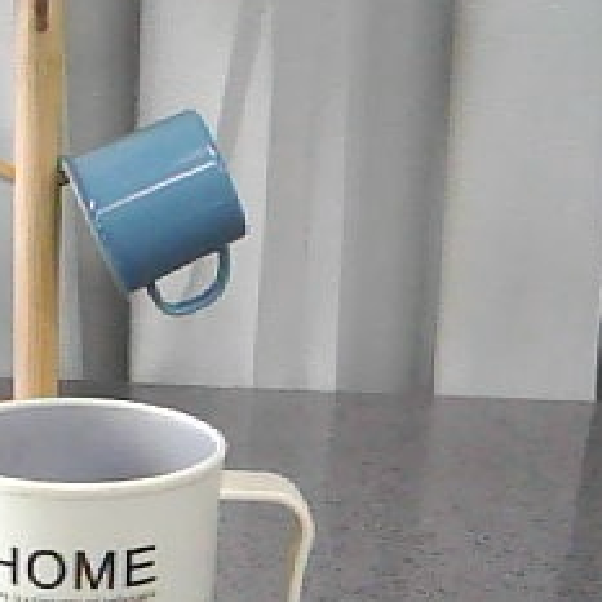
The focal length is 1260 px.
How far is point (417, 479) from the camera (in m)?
0.610
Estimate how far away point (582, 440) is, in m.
0.675
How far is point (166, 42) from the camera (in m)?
0.710
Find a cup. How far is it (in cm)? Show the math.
Position in the image: (158, 200)
Opposite edges: (99, 247), (235, 191)
Size in the image = √((235 - 99)² + (247 - 191)²) = 147 px
Real size ≈ 6.8 cm
Distance = focal length × real size / size in the image = 1260 × 6.8 / 147 = 58.3 cm
